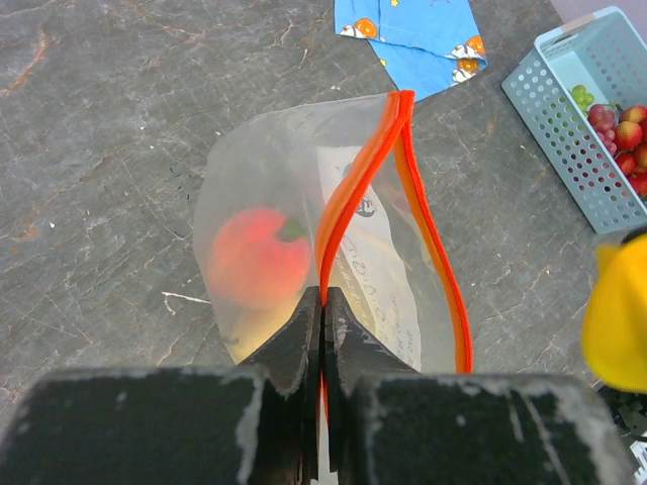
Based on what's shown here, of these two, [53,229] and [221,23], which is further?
[221,23]

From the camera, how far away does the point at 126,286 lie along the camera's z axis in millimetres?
381

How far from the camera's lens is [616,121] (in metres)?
0.60

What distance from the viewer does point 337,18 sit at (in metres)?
0.53

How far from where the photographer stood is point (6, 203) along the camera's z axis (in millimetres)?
369

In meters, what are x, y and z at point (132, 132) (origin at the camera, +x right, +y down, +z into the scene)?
(-0.210, -0.117, 0.418)

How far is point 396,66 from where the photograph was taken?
0.54 meters

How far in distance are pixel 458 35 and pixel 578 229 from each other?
0.33 metres

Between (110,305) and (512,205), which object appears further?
(512,205)

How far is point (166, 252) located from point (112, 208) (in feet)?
0.23

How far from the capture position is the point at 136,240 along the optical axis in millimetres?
393

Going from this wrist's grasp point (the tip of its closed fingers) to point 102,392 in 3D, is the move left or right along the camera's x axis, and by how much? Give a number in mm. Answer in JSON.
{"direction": "left", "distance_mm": 16}

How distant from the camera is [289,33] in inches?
19.94

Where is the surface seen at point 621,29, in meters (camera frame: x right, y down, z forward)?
(0.446, -0.324, 0.597)

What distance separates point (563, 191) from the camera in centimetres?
57.6

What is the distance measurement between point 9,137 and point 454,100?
20.91 inches

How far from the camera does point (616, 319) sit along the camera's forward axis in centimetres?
12.1

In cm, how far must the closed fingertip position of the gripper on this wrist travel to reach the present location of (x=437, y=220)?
37.9

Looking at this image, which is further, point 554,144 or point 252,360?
point 554,144

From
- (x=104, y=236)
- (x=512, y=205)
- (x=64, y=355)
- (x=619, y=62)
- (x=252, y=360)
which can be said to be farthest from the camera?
(x=619, y=62)

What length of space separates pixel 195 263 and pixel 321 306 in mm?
313

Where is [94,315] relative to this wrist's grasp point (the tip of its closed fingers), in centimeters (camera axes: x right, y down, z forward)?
(-21.8, 5.0, 21.8)

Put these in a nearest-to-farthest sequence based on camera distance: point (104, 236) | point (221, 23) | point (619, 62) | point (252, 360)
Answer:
1. point (252, 360)
2. point (104, 236)
3. point (221, 23)
4. point (619, 62)

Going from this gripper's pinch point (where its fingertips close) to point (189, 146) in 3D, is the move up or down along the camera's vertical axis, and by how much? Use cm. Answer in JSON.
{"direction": "up", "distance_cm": 12.5}

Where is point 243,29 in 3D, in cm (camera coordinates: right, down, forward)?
(-10.8, -26.4, 48.8)

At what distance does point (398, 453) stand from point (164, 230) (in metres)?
0.41
